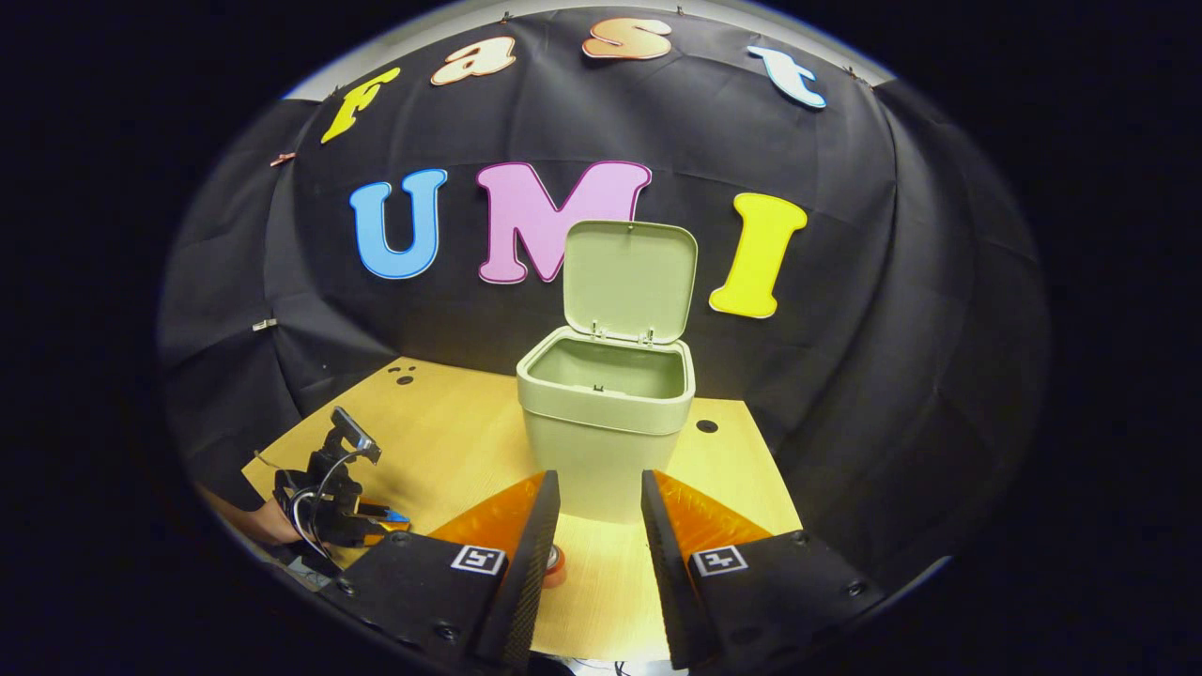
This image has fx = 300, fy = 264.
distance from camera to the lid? 40.6 cm
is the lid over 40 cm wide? no
